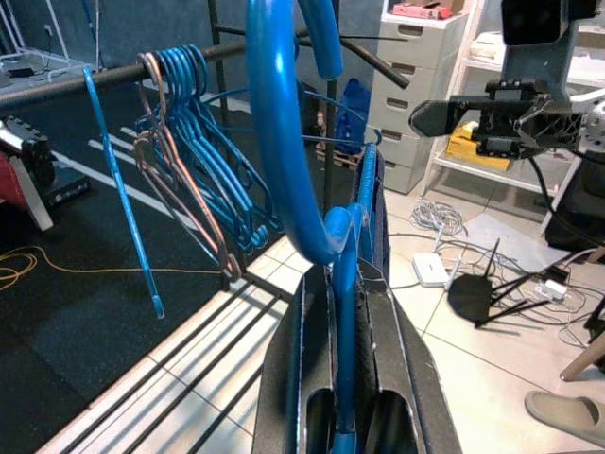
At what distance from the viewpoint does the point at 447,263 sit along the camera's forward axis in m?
1.436

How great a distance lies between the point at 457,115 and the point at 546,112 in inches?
2.30

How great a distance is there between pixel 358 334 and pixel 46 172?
56.82 inches

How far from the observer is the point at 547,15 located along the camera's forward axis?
0.242 meters

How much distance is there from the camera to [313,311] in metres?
0.076

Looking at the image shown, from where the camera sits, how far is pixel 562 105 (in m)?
0.249

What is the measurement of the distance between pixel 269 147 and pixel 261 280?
1.098 meters

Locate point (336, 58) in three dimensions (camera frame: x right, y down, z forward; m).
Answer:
(0.008, -0.046, 0.104)

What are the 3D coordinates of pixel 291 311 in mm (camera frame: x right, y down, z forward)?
(-3, 18, 79)

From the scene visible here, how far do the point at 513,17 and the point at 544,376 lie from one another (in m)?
1.122

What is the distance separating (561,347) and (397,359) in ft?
4.423

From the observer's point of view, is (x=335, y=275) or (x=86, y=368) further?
(x=86, y=368)

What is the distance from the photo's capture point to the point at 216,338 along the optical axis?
1.112 metres

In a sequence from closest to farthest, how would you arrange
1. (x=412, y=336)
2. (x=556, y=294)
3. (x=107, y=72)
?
1. (x=412, y=336)
2. (x=107, y=72)
3. (x=556, y=294)

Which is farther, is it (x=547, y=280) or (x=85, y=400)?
(x=547, y=280)

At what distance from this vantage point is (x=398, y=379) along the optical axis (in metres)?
0.065

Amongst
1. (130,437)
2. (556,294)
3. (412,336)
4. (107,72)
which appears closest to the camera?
(412,336)

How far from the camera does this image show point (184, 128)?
16.69 inches

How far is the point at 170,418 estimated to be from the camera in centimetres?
93.7

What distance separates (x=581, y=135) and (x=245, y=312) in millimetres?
1060

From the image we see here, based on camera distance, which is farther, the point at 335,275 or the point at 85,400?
the point at 85,400

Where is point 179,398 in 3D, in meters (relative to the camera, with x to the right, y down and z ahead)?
(-0.332, 0.444, 0.971)

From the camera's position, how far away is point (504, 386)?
41.23 inches
